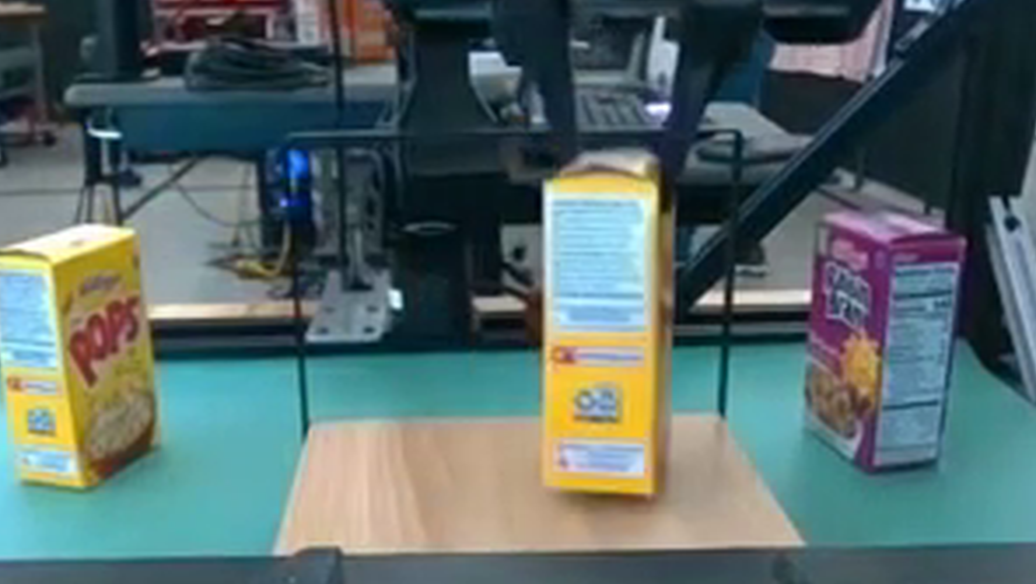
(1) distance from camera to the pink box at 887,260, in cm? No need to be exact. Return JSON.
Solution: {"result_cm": 54}
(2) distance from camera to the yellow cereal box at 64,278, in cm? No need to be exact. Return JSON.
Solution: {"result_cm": 56}
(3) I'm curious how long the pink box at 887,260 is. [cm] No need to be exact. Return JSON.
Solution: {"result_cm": 13}
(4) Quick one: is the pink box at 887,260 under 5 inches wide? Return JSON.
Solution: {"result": true}
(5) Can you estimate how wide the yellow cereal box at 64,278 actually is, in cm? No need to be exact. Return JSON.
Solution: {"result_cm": 8}
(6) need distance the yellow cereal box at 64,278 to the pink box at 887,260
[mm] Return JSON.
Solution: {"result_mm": 401}
